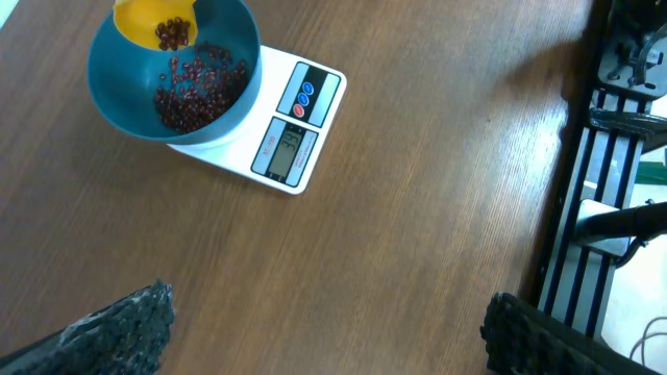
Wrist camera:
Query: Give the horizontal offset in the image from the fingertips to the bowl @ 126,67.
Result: Left 8.6 inches.
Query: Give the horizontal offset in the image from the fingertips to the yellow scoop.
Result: Left 6.6 inches.
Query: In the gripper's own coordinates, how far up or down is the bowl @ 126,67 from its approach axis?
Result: Up 1.2 inches.
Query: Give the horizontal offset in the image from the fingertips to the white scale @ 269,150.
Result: Left 2.8 inches.
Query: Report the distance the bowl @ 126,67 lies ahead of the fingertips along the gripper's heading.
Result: Around 11.9 inches.
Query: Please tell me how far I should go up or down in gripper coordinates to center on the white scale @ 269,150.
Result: Down 2.2 inches.
